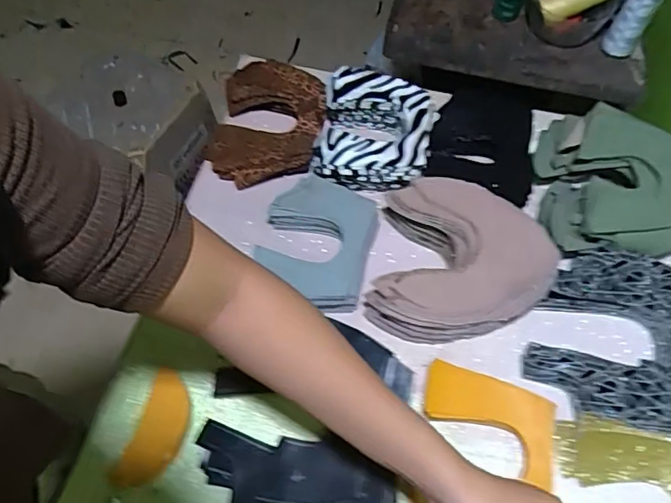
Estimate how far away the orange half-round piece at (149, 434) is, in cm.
53.1
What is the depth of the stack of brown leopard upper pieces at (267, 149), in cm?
70.7
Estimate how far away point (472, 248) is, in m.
0.57
